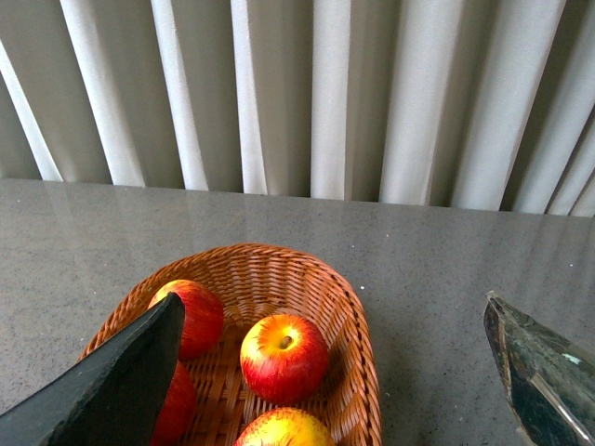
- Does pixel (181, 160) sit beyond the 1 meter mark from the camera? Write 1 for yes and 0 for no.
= 0
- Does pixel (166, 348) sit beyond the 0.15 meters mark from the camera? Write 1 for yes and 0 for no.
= 0
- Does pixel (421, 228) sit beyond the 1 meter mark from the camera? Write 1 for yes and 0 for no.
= 0
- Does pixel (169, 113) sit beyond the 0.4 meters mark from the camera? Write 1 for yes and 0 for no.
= 1
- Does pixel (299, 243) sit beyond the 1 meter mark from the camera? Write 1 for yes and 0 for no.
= 0
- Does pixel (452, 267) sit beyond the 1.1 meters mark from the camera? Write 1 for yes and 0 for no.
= 0
